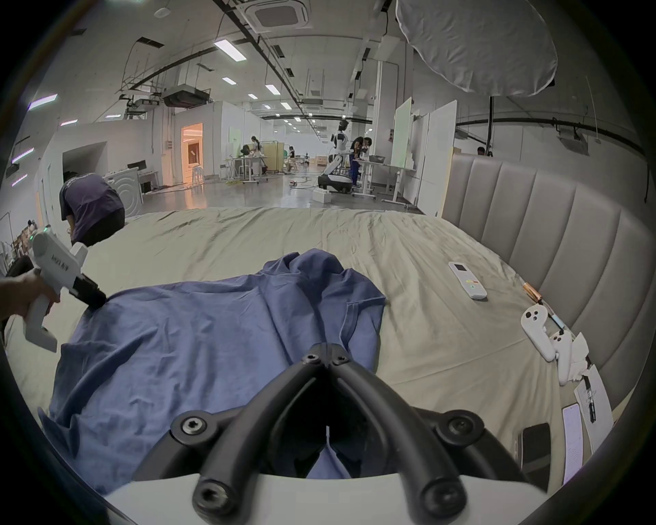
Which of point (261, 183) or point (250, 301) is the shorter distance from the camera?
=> point (250, 301)
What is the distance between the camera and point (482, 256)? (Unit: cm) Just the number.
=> 50.5
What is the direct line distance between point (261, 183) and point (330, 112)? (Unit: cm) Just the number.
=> 384.1
